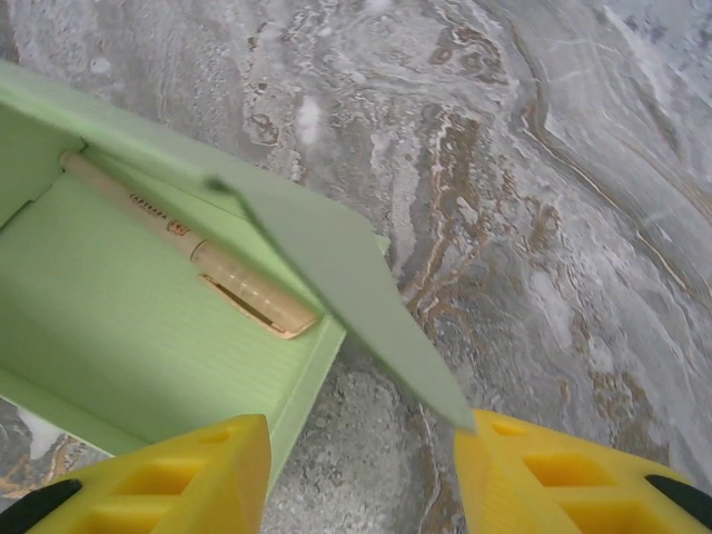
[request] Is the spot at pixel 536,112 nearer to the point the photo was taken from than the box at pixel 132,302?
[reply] Nope
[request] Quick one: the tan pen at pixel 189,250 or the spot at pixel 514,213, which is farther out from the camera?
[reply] The spot at pixel 514,213
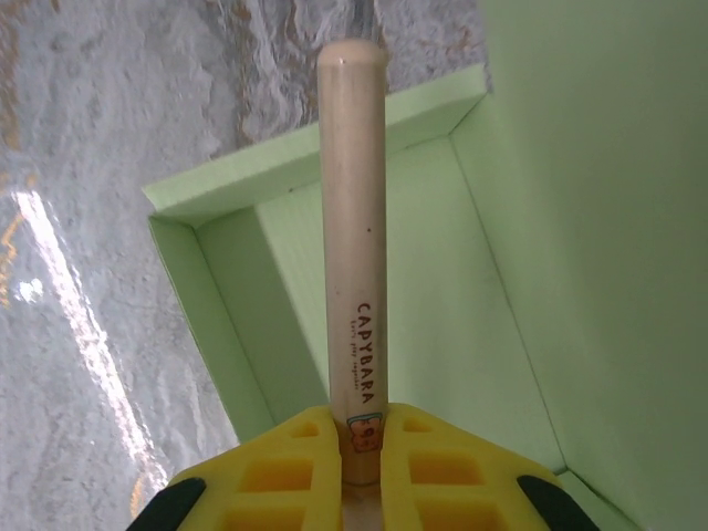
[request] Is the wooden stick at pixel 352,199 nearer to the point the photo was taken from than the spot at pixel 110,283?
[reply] Yep
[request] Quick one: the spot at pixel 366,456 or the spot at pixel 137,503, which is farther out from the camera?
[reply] The spot at pixel 137,503
